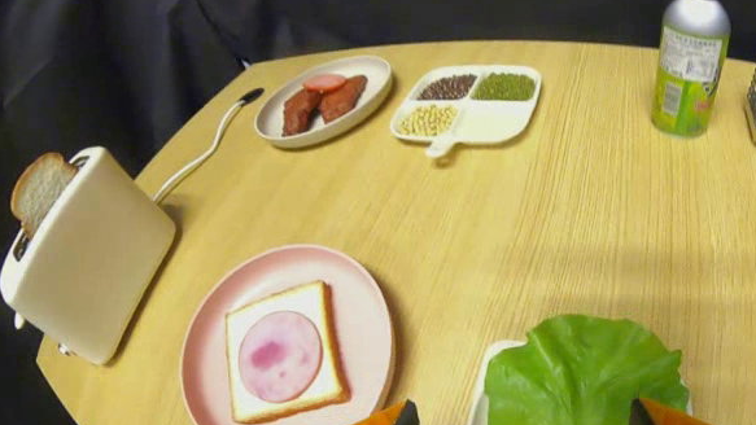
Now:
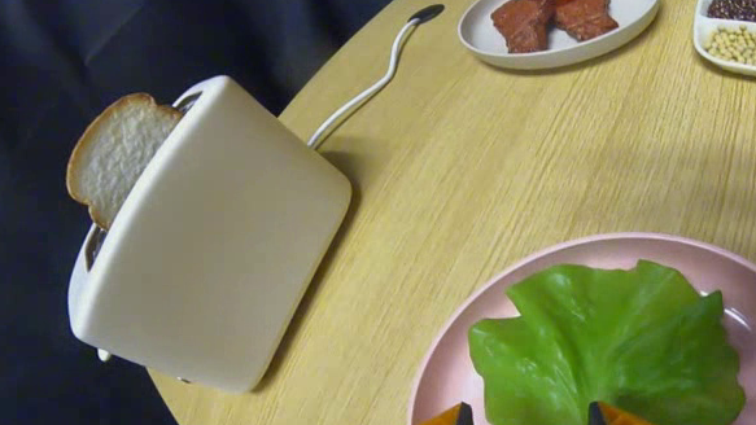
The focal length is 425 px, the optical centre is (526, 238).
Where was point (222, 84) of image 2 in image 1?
[100, 153]
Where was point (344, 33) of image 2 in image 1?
[196, 103]
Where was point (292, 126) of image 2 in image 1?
[144, 185]
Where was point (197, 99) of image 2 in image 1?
[86, 160]
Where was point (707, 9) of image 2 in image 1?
[418, 93]
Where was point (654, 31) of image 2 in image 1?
[379, 113]
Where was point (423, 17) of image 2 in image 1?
[248, 99]
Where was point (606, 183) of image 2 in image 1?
[310, 223]
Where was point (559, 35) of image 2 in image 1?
[318, 120]
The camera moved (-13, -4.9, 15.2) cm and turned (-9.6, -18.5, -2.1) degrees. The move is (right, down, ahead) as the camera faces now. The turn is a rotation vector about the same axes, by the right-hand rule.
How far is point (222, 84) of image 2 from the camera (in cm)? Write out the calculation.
Match in image 1: (100, 153)
Lens distortion: too large to triangulate
Estimated depth ≈ 19.7 cm
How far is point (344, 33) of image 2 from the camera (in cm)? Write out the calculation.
Match in image 1: (196, 103)
Lens distortion: too large to triangulate
Estimated depth ≈ 80.8 cm
